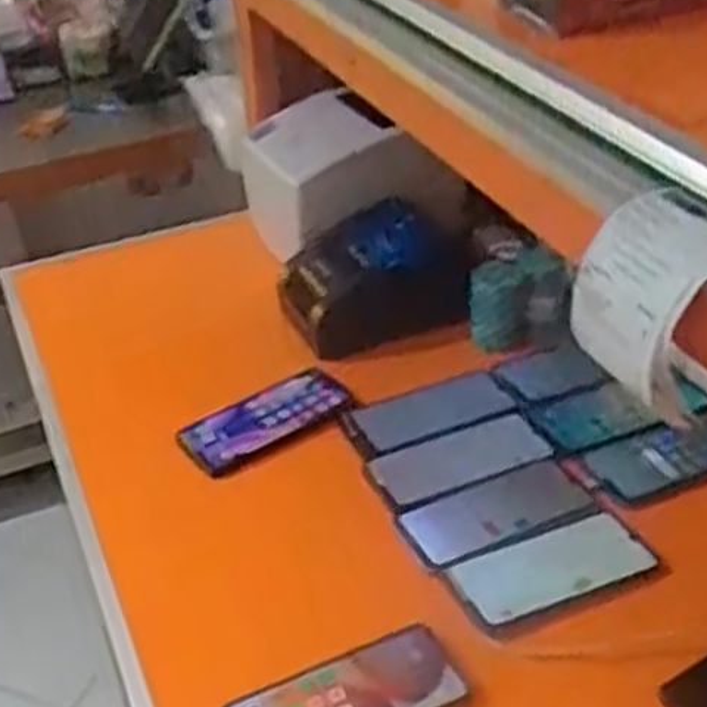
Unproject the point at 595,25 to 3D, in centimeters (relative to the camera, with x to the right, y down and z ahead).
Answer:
(20.2, -27.3, 91.5)

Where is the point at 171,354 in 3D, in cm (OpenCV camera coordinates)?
(-24.9, 0.1, 145.4)

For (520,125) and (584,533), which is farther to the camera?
(520,125)

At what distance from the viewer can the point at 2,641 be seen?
1.998 metres

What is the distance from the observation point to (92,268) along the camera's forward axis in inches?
53.14

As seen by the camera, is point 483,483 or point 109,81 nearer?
point 483,483

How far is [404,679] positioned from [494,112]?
2.282 feet

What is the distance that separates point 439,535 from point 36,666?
134.1cm

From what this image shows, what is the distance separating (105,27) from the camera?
192.0 centimetres

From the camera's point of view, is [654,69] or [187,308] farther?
[187,308]

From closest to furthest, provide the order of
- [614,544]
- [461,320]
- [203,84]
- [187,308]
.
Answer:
[614,544], [461,320], [187,308], [203,84]

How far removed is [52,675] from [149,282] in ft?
3.044

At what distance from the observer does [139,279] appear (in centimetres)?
140.5

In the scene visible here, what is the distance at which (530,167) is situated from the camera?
1277mm

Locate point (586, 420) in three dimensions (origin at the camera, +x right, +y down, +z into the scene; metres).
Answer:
(0.221, 0.064, 1.028)

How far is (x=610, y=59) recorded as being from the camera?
951mm

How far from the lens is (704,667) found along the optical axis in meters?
0.776

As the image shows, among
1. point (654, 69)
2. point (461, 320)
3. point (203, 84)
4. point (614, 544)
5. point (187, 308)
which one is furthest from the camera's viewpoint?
point (203, 84)

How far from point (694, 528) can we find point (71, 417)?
36.54 inches

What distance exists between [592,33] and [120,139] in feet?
3.943

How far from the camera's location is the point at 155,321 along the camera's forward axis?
1440mm

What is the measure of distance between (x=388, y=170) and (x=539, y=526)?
50.9 centimetres

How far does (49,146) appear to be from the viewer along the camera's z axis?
6.366ft
